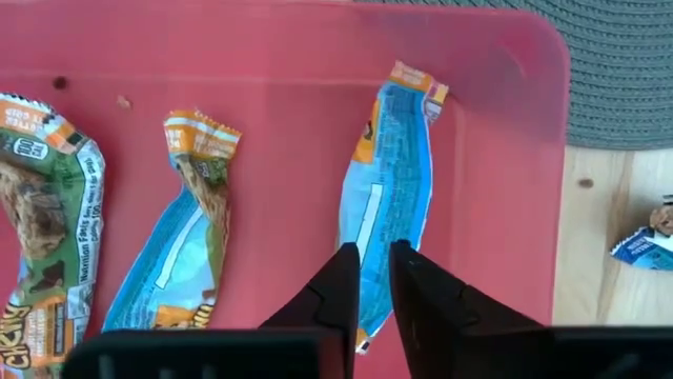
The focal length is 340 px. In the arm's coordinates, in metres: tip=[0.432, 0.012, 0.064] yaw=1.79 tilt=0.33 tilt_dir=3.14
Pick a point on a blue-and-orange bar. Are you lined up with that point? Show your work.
Blue-and-orange bar: pixel (384, 180)
Where the gripper would land: (357, 235)
Offset right in the picture ≈ 0.011 m
Offset up in the picture ≈ 0.023 m
Picture right, in the arm's axes = (cos(yaw), sin(yaw)) = (cos(1.79), sin(1.79)) = (-0.217, 0.976)
Picture up, in the arm's axes = (-sin(yaw), cos(yaw)) = (-0.976, -0.217)
Move = offset right × picture right + offset up × picture up = 0.011 × (-0.217, 0.976) + 0.023 × (-0.976, -0.217) = (-0.025, 0.006) m
New position = tip + move = (0.432, 0.012) + (-0.025, 0.006) = (0.407, 0.018) m
Length of the move = √((-0.025)² + 0.006²) = 0.026 m
Lined up (within 0.02 m)? 0.026 ≥ 0.02, so no
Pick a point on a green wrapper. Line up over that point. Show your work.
Green wrapper: pixel (38, 227)
Where the gripper would land: (357, 235)
Offset right in the picture ≈ -0.132 m
Offset up in the picture ≈ 0.005 m
Picture right, in the arm's axes = (cos(yaw), sin(yaw)) = (cos(1.79), sin(1.79)) = (-0.217, 0.976)
Picture up, in the arm's axes = (-sin(yaw), cos(yaw)) = (-0.976, -0.217)
Move = offset right × picture right + offset up × picture up = -0.132 × (-0.217, 0.976) + 0.005 × (-0.976, -0.217) = (0.024, -0.130) m
New position = tip + move = (0.432, 0.012) + (0.024, -0.130) = (0.456, -0.118) m
Length of the move = √(0.024² + (-0.130)²) = 0.132 m
Lined up to begin with (within 0.02 m)? 0.132 ≥ 0.02, so no
